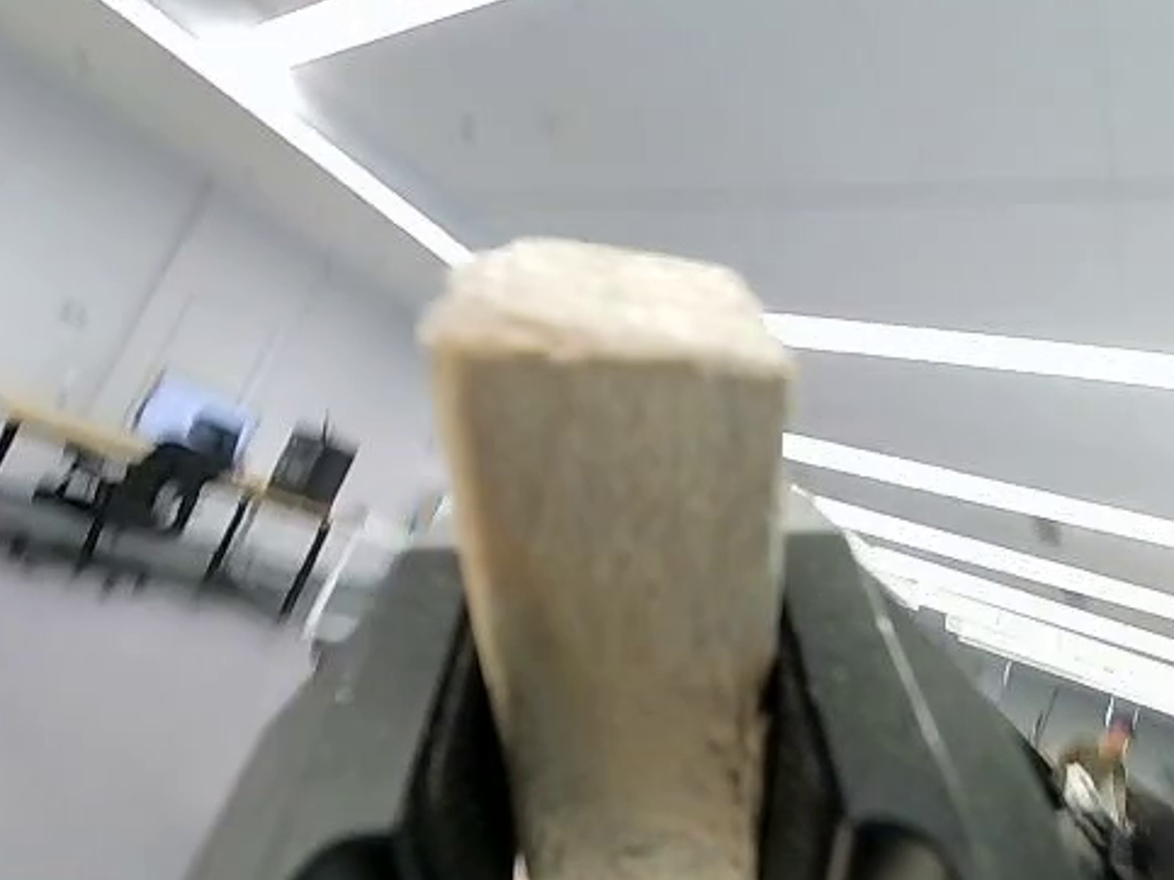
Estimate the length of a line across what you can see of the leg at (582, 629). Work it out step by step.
Actual size ≈ 2.5 cm
Edges: (472, 629), (776, 629)
Size in the image = 776 - 472 = 304 px
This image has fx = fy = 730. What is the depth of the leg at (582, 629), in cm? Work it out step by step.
Depth = focal length × actual size / size in the image = 730 × 2.5 / 304 = 6.0 cm
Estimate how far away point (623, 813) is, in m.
0.07
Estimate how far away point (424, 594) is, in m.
0.07
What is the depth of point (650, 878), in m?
0.07
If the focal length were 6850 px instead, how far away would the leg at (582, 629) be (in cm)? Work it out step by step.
Depth = focal length × actual size / size in the image = 6850 × 2.5 / 304 = 56.3 cm
